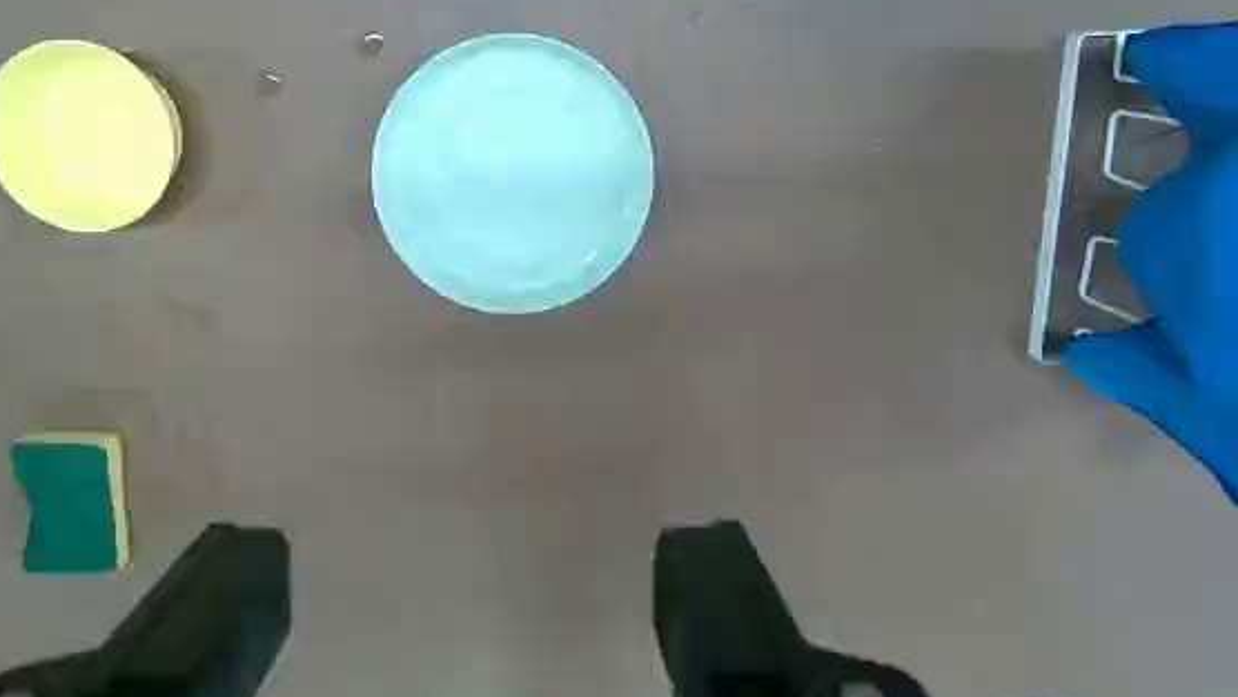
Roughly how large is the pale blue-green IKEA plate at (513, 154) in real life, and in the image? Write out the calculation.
Actual span: about 18.3 cm
Edge pixels: (372, 173), (653, 173)
Span in the image = 653 - 372 = 281 px
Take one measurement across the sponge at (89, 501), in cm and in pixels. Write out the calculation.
Actual span: about 6.6 cm
Edge pixels: (30, 505), (123, 499)
Span in the image = sqrt((123 - 30)^2 + (505 - 499)^2) = 93 px
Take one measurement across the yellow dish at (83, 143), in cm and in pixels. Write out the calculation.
Actual span: about 11.7 cm
Edge pixels: (38, 217), (119, 54)
Span in the image = sqrt((119 - 38)^2 + (217 - 54)^2) = 182 px
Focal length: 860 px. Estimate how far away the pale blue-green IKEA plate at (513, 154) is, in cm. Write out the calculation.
Depth = focal length * actual span / span in the image = 860 * 18.3 / 281 = 56.0 cm
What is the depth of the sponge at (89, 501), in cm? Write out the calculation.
Depth = focal length * actual span / span in the image = 860 * 6.6 / 93 = 61.0 cm
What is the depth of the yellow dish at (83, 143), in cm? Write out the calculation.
Depth = focal length * actual span / span in the image = 860 * 11.7 / 182 = 55.3 cm
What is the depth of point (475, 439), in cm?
63.0
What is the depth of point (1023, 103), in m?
0.57
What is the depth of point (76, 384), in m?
0.62
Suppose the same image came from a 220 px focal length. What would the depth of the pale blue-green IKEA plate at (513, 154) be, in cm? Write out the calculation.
Depth = focal length * actual span / span in the image = 220 * 18.3 / 281 = 14.3 cm
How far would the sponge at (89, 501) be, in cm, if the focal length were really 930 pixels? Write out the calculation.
Depth = focal length * actual span / span in the image = 930 * 6.6 / 93 = 66.0 cm
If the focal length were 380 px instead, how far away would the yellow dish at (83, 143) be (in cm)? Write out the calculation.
Depth = focal length * actual span / span in the image = 380 * 11.7 / 182 = 24.4 cm
